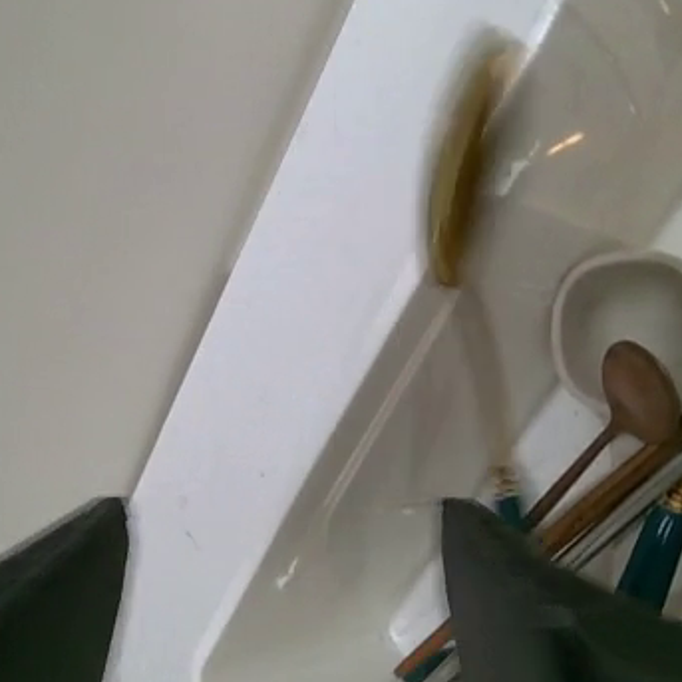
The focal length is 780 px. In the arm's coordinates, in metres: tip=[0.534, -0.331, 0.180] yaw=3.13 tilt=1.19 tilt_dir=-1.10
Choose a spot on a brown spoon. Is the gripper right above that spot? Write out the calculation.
Brown spoon: pixel (643, 396)
Spot straight below the gripper: (595, 500)
Error right in the image ≈ 0.020 m
Error up in the image ≈ 0.027 m
Image right, in the arm's axes = (cos(yaw), sin(yaw)) = (cos(3.13), sin(3.13)) = (-1.000, 0.012)
Image up, in the arm's axes = (-sin(yaw), cos(yaw)) = (-0.012, -1.000)
Move = error right * image right + error up * image up = 0.020 * (-1.000, 0.012) + 0.027 * (-0.012, -1.000) = (-0.020, -0.027) m
Goal = tip + move = (0.534, -0.331) + (-0.020, -0.027) = (0.514, -0.358) m
Distance to move = sqrt((-0.020)^2 + (-0.027)^2) = 0.034 m
Lined up (within 0.02 m)? 0.034 >= 0.02, so no
